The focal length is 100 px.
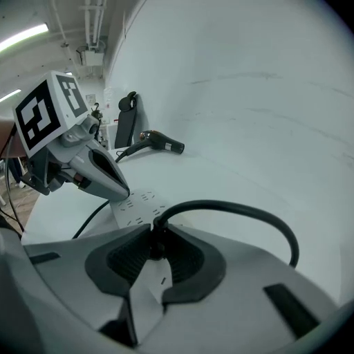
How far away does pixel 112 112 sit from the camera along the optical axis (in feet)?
3.524

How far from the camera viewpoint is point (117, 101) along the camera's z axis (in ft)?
3.348

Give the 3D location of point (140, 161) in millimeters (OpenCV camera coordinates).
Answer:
(-133, -55, 367)

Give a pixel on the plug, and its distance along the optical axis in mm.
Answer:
(158, 222), 99 mm

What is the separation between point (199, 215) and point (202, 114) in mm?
382

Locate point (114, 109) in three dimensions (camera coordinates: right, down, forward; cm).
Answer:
(-78.4, -88.6, 106.1)

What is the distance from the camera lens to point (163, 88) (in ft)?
1.670

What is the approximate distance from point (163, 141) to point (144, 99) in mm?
583

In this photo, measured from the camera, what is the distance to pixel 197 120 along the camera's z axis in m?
0.416

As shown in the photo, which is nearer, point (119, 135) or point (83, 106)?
point (83, 106)

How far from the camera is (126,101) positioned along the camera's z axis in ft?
2.630

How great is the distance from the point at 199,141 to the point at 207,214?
1.104 ft

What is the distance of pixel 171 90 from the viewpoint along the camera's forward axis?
0.469 metres

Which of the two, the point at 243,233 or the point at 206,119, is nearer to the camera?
the point at 243,233

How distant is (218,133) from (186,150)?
0.176m

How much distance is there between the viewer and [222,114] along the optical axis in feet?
1.068

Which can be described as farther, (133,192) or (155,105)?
(155,105)

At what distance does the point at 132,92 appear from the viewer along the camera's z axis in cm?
72.6

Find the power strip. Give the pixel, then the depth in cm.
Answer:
[135,207], 15.8 cm
